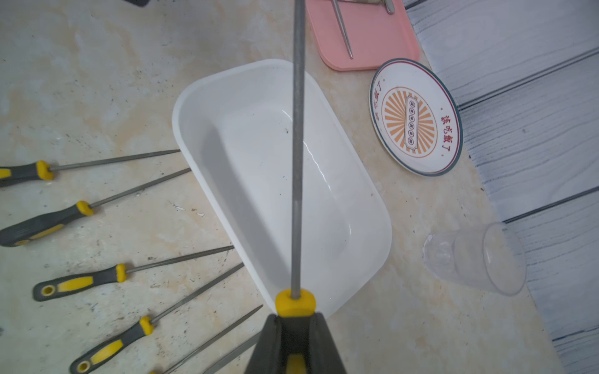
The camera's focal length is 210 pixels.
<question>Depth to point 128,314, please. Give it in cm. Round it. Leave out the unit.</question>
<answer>20</answer>
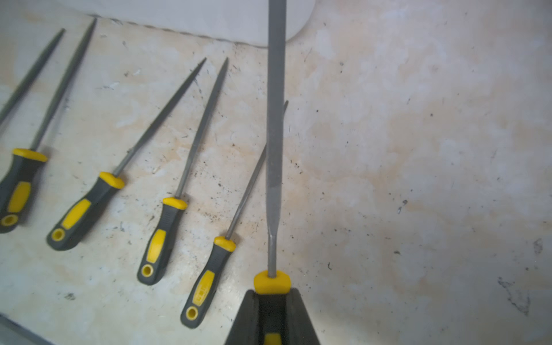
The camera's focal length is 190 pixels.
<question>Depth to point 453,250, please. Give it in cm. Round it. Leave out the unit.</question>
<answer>14</answer>
